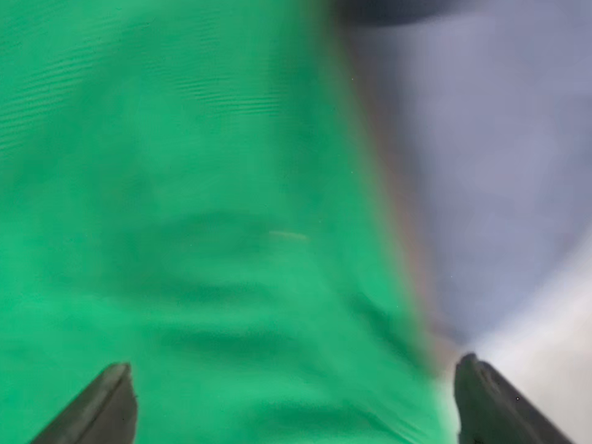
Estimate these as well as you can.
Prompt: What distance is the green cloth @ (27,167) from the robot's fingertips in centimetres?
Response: 9.5 centimetres

